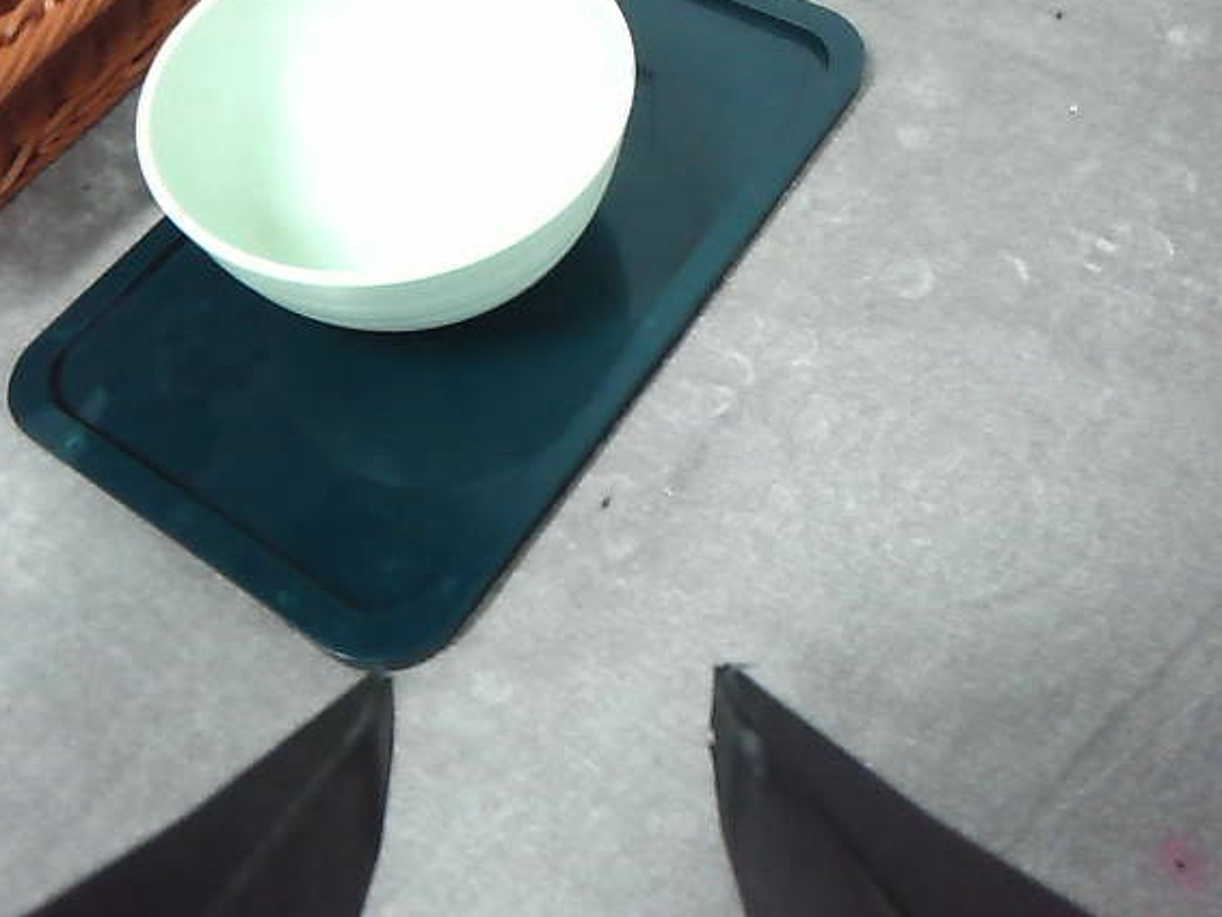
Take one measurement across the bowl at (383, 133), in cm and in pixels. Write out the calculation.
Real span ≈ 12.6 cm
Opposite edges: (137, 140), (619, 140)
Span in pixels = 619 - 137 = 482 px
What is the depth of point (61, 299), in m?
0.315
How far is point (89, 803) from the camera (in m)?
0.245
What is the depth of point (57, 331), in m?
0.303
